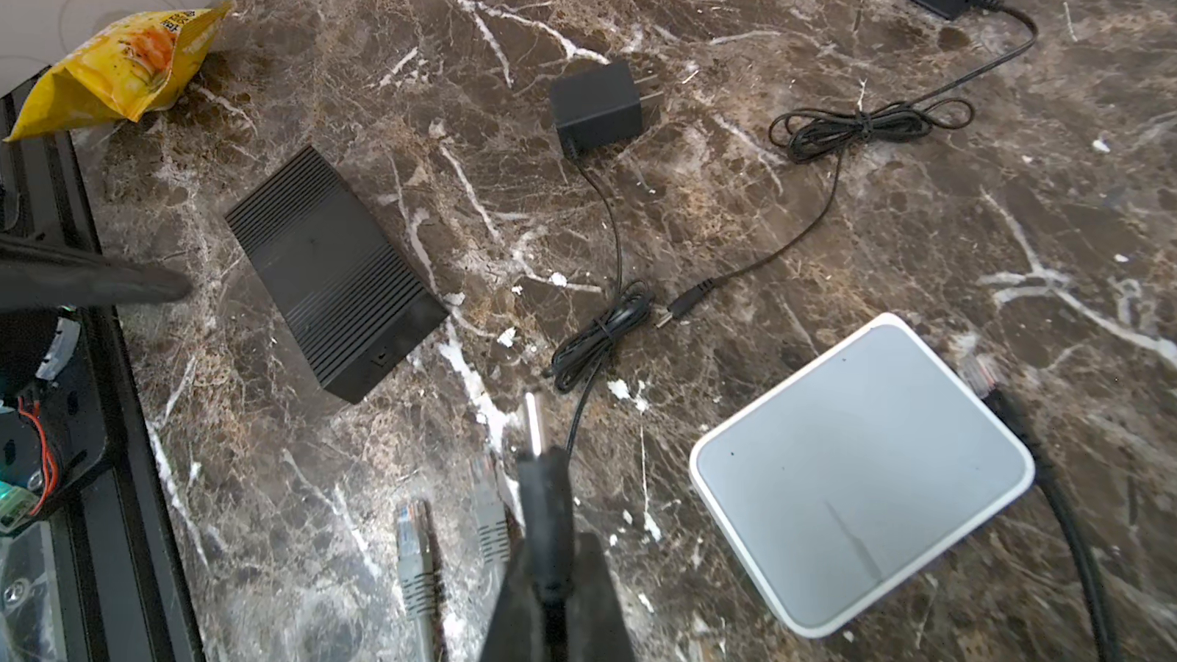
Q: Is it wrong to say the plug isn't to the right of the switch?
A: Yes.
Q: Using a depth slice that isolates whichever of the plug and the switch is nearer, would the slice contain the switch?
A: No.
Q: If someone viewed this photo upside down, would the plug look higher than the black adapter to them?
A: Yes.
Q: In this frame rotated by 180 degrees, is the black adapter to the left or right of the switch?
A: Left.
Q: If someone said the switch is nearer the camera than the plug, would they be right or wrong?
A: Wrong.
